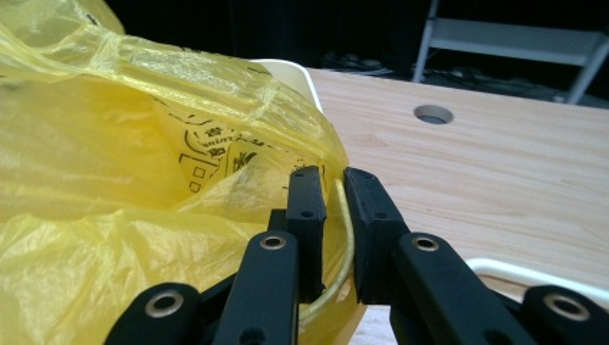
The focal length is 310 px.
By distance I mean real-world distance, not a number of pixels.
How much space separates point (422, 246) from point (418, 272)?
11mm

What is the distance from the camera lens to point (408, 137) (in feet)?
1.21

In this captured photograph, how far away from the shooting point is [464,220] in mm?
272

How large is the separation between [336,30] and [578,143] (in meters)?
1.94

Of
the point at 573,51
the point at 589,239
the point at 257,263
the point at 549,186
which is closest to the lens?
the point at 257,263

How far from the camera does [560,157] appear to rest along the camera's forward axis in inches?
13.09

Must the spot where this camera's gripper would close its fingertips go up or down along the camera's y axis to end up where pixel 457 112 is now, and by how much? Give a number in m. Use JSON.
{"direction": "up", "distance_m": 0.084}

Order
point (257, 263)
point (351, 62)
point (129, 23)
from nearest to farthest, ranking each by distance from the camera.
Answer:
1. point (257, 263)
2. point (129, 23)
3. point (351, 62)

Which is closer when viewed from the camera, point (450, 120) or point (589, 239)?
point (589, 239)

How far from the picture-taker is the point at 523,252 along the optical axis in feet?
0.81

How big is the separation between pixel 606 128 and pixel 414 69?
1.64 meters

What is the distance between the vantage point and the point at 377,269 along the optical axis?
76 mm

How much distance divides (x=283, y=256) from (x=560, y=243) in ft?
0.94

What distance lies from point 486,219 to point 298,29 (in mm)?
1477

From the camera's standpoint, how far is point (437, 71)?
6.466 ft

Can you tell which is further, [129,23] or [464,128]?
[129,23]

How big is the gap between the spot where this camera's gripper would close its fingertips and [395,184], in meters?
0.21

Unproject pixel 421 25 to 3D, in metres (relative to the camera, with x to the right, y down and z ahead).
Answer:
(0.658, -0.823, 1.735)

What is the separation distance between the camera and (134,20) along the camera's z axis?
1.26 meters

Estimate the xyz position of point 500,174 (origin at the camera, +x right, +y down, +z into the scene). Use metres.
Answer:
(0.200, 0.002, 0.315)

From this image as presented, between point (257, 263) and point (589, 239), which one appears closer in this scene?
point (257, 263)

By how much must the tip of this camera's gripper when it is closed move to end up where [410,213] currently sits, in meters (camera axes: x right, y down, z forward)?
(0.087, 0.030, 0.168)

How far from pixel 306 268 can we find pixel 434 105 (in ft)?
1.33

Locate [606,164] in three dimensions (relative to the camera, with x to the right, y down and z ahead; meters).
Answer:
(0.315, -0.008, 0.323)

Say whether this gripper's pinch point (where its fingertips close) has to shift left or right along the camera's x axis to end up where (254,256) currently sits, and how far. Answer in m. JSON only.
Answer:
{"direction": "left", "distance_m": 0.019}

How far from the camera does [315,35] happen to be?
1813 millimetres

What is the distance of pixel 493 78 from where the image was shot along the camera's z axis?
1.88 metres
